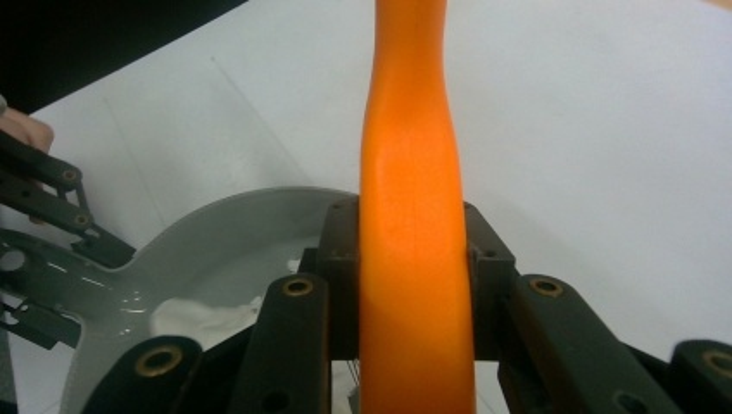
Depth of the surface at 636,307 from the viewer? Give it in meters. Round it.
About 0.18 meters.

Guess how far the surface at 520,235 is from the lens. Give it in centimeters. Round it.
About 20 centimeters.

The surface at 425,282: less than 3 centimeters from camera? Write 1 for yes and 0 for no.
0

